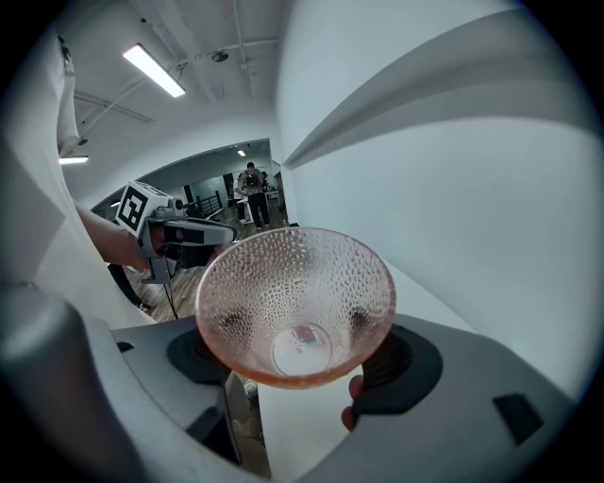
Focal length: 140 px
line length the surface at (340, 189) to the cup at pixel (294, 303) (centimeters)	111.0
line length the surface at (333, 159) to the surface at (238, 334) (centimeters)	124.5
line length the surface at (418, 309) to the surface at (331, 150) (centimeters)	117.9
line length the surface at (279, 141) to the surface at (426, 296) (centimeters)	361.8
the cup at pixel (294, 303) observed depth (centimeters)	10.8
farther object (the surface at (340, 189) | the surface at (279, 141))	surface at (279, 141)
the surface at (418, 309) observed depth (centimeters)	35.0
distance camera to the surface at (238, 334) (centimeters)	8.3
